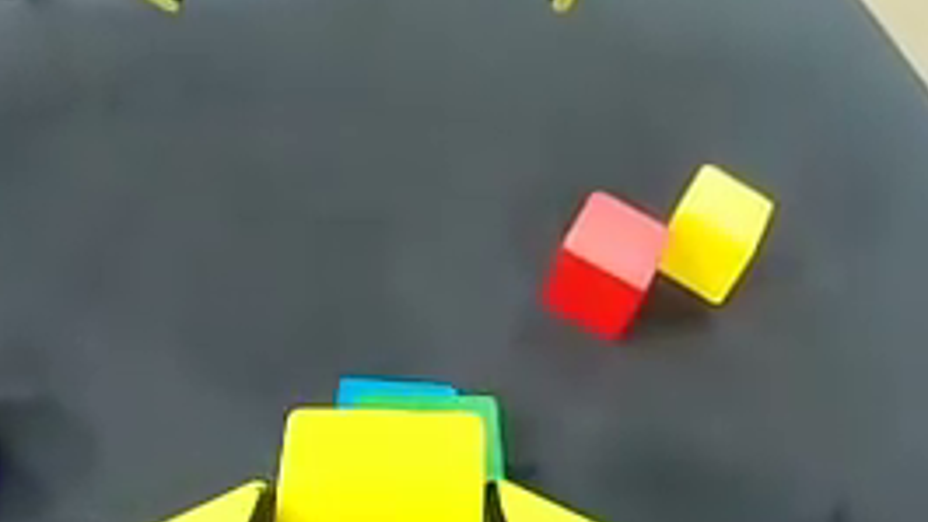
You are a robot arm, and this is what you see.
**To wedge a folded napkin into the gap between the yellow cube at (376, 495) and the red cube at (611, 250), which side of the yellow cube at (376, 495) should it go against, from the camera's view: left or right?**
Right.

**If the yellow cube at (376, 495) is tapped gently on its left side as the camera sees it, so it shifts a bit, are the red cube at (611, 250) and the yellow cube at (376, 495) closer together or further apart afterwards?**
Closer together.

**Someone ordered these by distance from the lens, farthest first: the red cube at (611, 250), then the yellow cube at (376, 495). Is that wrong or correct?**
Correct.

